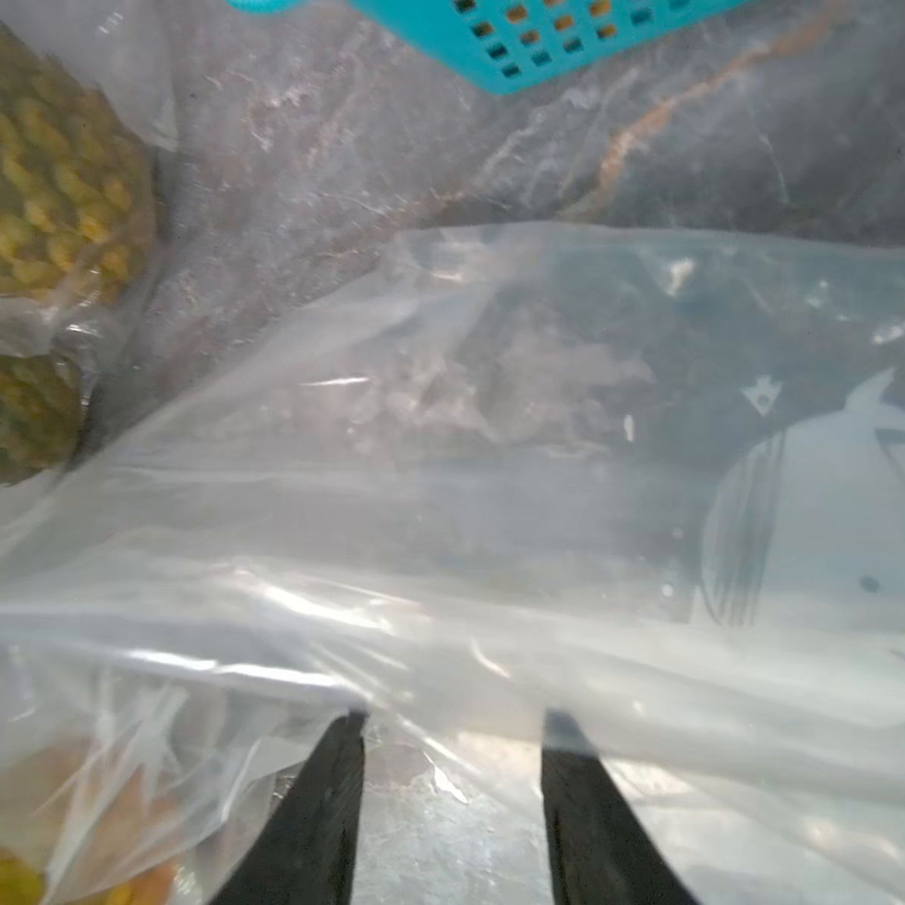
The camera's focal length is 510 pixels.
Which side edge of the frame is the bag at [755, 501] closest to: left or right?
right
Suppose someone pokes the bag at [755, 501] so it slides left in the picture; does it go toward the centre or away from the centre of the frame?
toward the centre
